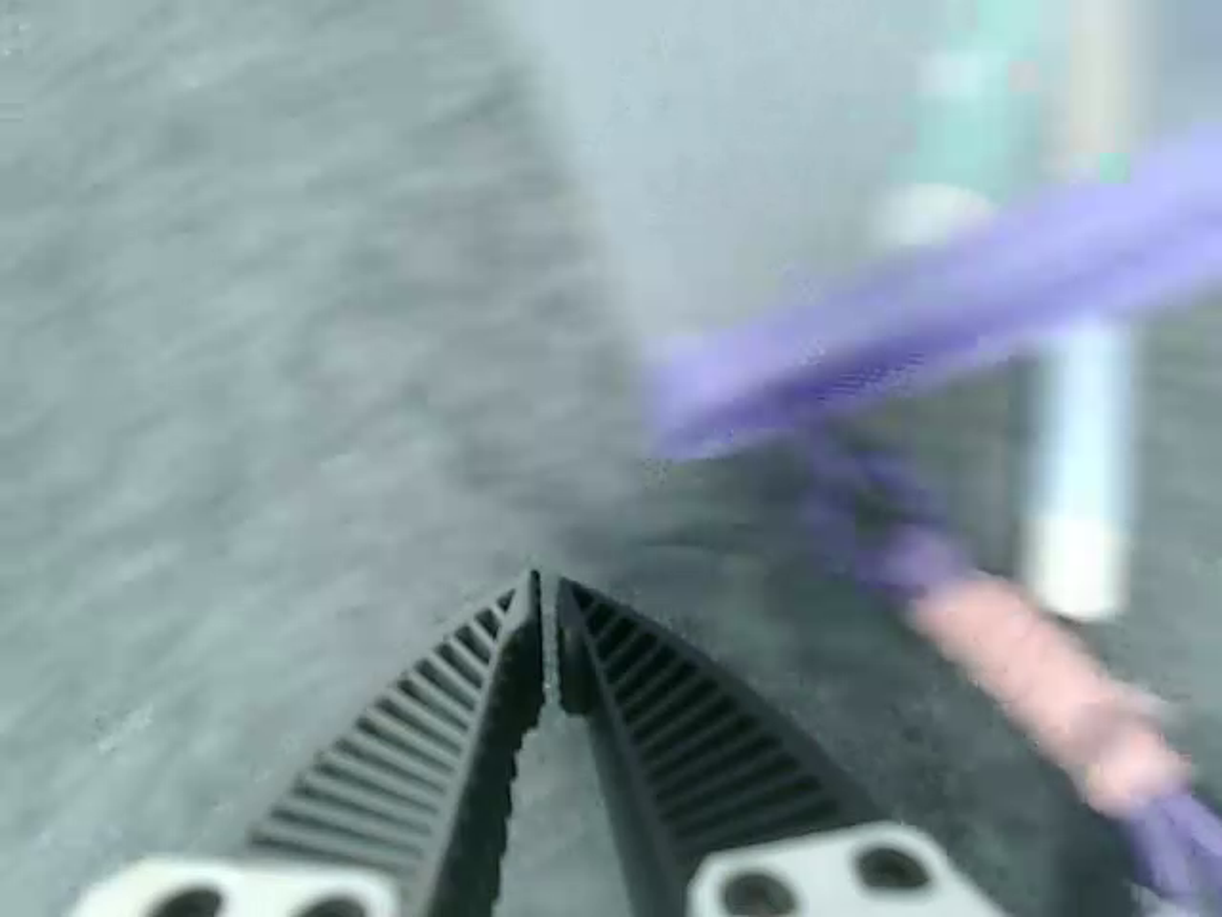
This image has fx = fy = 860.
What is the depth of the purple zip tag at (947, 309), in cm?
16.5
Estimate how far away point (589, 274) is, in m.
0.169
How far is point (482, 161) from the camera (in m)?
0.177
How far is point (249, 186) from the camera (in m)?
0.179
